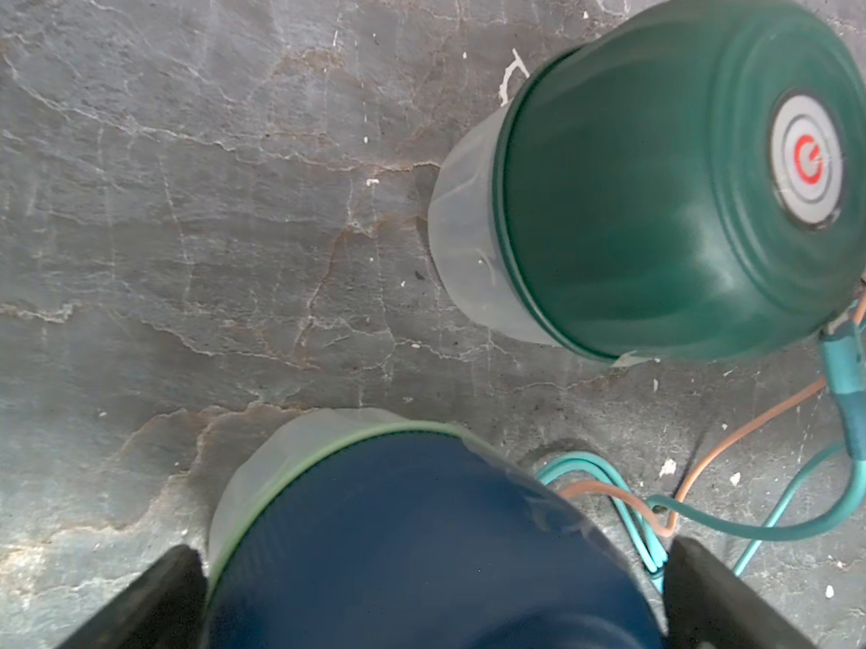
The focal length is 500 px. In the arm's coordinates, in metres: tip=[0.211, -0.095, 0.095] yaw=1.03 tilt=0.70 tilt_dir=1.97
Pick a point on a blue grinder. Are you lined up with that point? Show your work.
Blue grinder: pixel (414, 641)
Going straight down, the gripper lands at: (431, 576)
Error right in the picture ≈ -0.015 m
Error up in the picture ≈ 0.005 m (as if seen from straight overhead; perspective puts the point's pixel below the landing spot)
Picture right, in the arm's axes = (cos(yaw), sin(yaw)) = (cos(1.03), sin(1.03)) = (0.515, 0.857)
Picture up, in the arm's axes = (-sin(yaw), cos(yaw)) = (-0.857, 0.515)
Move = error right × picture right + error up × picture up = -0.015 × (0.515, 0.857) + 0.005 × (-0.857, 0.515) = (-0.012, -0.010) m
Goal = tip + move = (0.211, -0.095) + (-0.012, -0.010) = (0.199, -0.105) m
Distance to move = √((-0.012)² + (-0.010)²) = 0.016 m
Lined up (within 0.02 m)? 0.016 < 0.02, so yes
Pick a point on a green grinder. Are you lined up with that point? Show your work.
Green grinder: pixel (677, 178)
Going straight down, the gripper lands at: (431, 576)
Error right in the picture ≈ 0.043 m
Error up in the picture ≈ 0.072 m
Picture right, in the arm's axes = (cos(yaw), sin(yaw)) = (cos(1.03), sin(1.03)) = (0.515, 0.857)
Picture up, in the arm's axes = (-sin(yaw), cos(yaw)) = (-0.857, 0.515)
Move = error right × picture right + error up × picture up = 0.043 × (0.515, 0.857) + 0.072 × (-0.857, 0.515) = (-0.040, 0.074) m
Goal = tip + move = (0.211, -0.095) + (-0.040, 0.074) = (0.171, -0.021) m
Distance to move = √((-0.040)² + 0.074²) = 0.084 m
Lined up (within 0.02 m)? 0.084 ≥ 0.02, so no
